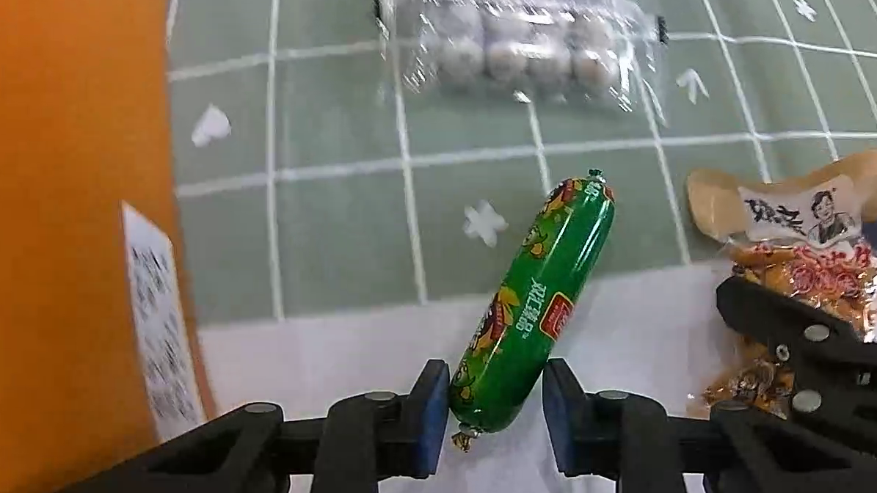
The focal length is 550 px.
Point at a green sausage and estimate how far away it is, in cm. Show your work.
Position in the image: (530, 308)
Edges: (496, 292), (563, 327)
Span in the image = √((563 - 496)² + (327 - 292)²) = 76 px
Real span ≈ 2.1 cm
Distance from the camera = focal length · real span / span in the image = 550 · 2.1 / 76 = 15.2 cm
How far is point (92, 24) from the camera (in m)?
0.109
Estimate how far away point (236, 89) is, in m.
0.180
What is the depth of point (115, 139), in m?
0.121
